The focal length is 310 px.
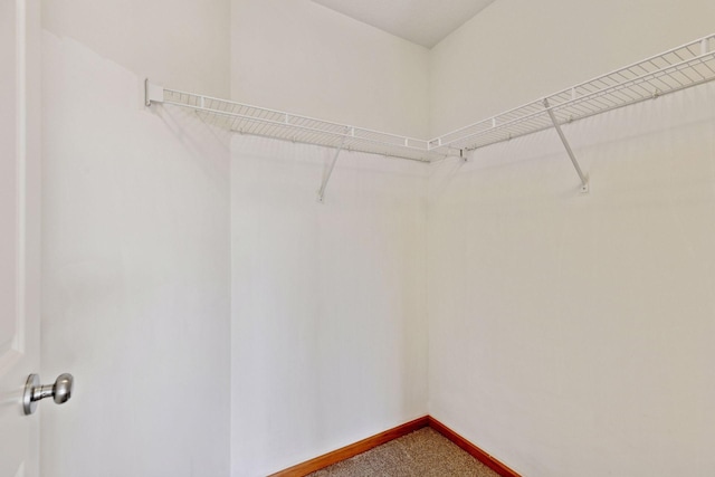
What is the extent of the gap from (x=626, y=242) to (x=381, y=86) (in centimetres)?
149

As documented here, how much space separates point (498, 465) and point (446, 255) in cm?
116

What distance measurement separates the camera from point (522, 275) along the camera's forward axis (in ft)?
5.03

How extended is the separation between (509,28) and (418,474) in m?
2.40

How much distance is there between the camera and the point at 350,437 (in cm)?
179

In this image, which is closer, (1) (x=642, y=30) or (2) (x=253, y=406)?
(1) (x=642, y=30)

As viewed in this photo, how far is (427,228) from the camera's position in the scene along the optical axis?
2090mm

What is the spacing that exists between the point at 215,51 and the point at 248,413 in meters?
1.69

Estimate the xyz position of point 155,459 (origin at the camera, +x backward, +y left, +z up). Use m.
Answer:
(-1.08, 0.71, -0.78)

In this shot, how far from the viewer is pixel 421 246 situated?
6.79ft

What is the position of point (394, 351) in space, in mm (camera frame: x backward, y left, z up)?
(-1953, -239, -721)

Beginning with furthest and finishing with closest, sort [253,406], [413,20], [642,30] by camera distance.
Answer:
1. [413,20]
2. [253,406]
3. [642,30]

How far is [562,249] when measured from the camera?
4.49 feet

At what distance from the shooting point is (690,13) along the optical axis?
3.32ft

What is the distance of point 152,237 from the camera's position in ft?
3.52

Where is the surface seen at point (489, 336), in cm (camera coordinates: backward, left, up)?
(-169, -73, -54)

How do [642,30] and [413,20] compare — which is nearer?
[642,30]

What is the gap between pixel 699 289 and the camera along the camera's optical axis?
1009 millimetres

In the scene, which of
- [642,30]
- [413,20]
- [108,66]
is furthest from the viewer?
[413,20]

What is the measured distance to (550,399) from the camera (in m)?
1.42

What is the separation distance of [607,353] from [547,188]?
0.73 m

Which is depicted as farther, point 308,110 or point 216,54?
point 308,110

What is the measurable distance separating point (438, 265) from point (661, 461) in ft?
4.07
